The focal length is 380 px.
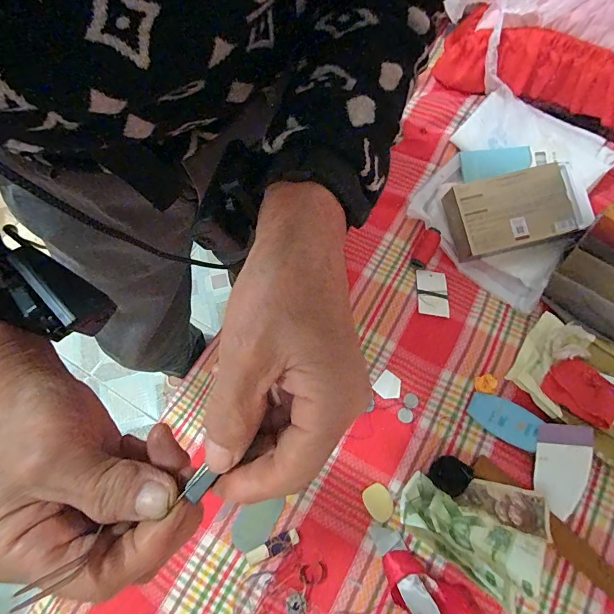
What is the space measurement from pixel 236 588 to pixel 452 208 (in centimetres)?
53.0

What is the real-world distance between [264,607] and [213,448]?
1.077ft

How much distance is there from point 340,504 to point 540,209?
18.01 inches

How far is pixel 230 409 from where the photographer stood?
0.530 feet

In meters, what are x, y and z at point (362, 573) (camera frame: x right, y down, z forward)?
(0.060, 0.285, 0.404)

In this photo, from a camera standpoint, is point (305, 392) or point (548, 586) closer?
point (305, 392)

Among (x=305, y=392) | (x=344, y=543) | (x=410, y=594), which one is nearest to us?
(x=305, y=392)

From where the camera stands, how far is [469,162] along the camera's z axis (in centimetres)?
57.5

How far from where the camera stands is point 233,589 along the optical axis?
15.52 inches

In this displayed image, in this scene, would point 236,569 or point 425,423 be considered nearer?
point 236,569

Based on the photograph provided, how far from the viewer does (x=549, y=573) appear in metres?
0.403

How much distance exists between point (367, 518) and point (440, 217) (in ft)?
1.352

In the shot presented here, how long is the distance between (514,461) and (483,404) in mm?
72

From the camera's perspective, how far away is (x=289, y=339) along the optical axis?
6.19 inches

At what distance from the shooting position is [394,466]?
44.0cm

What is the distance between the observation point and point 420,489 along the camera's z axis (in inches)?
16.79

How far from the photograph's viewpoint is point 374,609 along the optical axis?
39.2 centimetres

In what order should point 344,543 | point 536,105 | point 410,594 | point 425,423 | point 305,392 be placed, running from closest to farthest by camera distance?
point 305,392, point 410,594, point 344,543, point 425,423, point 536,105

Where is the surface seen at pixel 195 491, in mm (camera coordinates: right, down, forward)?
(-53, 87, 179)

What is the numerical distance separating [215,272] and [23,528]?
1.142 m

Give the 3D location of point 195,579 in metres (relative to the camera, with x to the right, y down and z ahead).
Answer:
(-0.117, 0.286, 0.397)

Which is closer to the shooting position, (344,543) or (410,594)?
(410,594)

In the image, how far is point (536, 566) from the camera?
405 millimetres
